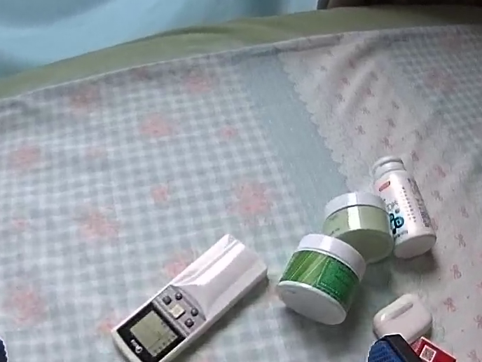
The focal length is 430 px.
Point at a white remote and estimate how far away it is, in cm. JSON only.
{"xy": [190, 304], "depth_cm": 39.1}
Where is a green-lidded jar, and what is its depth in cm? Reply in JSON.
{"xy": [322, 273], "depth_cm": 34.7}
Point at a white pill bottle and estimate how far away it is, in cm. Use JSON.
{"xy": [408, 216], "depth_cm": 39.0}
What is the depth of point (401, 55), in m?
0.583
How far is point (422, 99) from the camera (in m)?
0.530
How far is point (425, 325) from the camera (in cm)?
35.4
